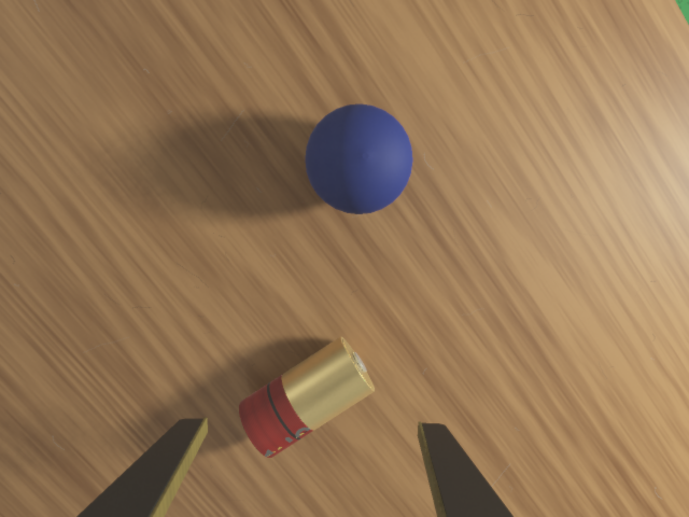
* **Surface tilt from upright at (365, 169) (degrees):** 78
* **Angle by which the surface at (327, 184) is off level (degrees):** 51
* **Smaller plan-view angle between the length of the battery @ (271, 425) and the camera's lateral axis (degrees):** 33
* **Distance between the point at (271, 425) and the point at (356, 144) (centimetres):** 10.9
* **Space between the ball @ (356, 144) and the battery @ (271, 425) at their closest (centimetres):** 5.1
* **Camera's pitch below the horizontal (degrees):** 81
